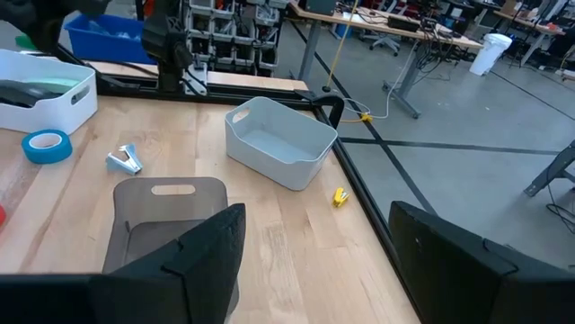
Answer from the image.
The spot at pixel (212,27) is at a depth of 6.8 feet.
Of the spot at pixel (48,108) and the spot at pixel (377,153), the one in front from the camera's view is the spot at pixel (48,108).
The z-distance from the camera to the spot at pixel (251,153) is 1.8 feet.
